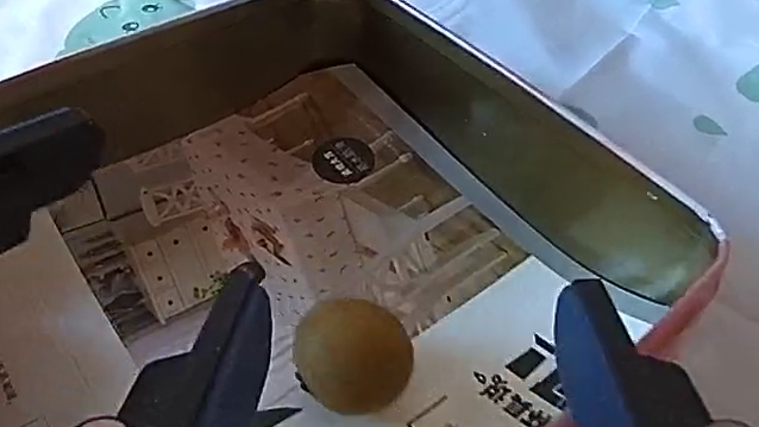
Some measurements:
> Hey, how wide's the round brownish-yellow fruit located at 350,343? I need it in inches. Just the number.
1.0
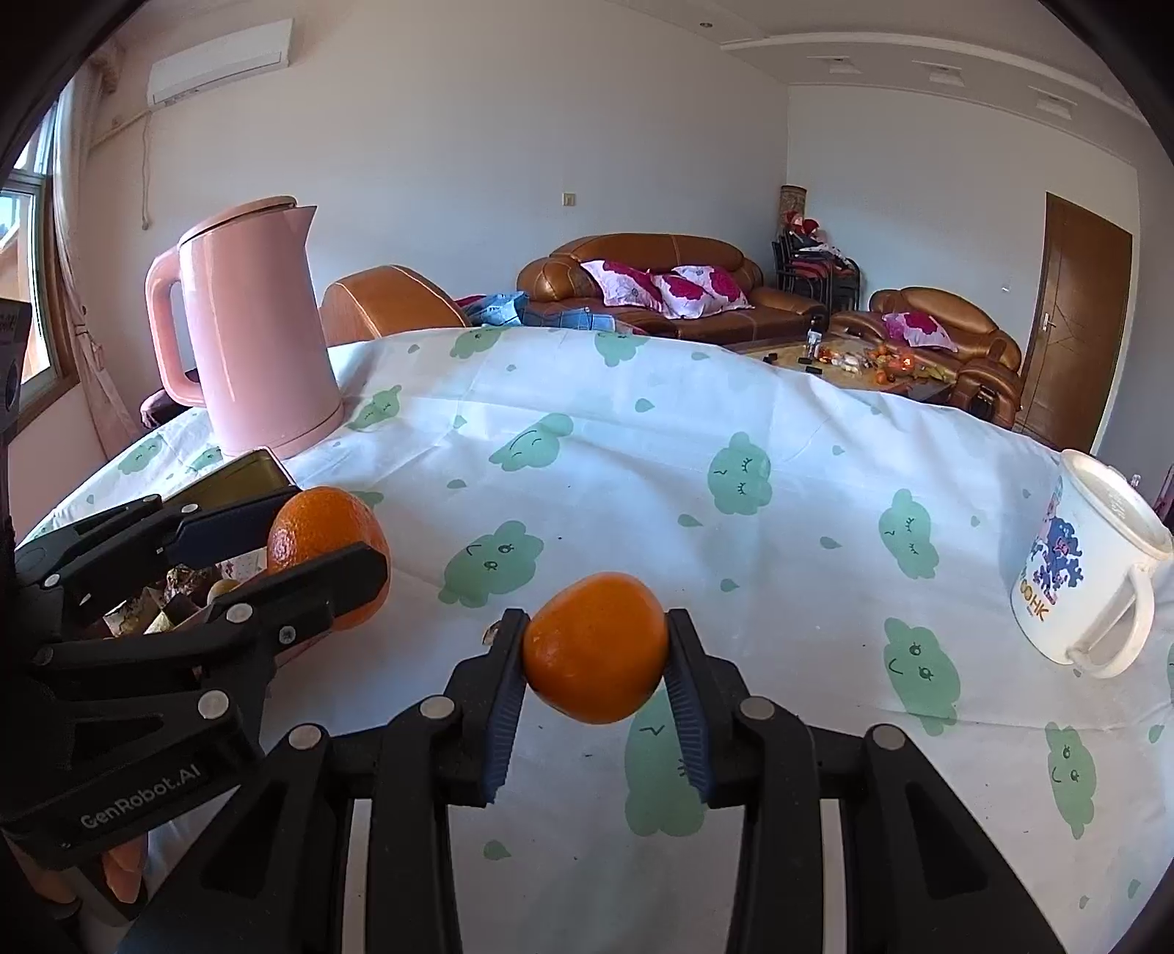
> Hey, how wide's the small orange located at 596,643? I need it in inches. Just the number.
1.4
